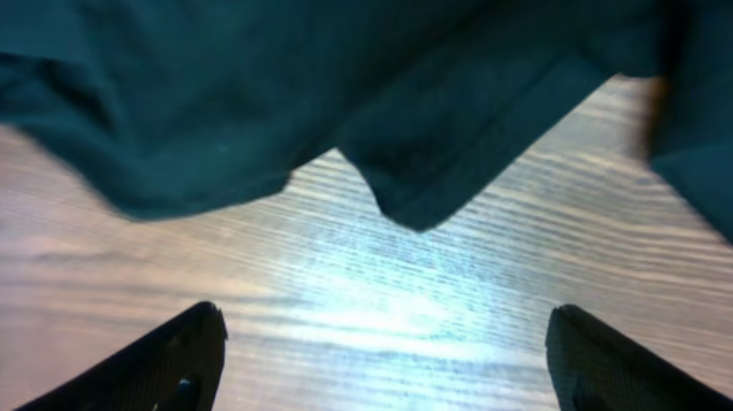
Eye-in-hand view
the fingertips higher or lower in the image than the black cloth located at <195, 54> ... Lower.
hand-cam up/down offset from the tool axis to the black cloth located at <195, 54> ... 0.036 m up.
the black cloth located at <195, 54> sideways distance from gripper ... 0.086 m left.
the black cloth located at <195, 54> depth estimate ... 0.195 m.
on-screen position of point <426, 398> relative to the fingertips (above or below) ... Below.
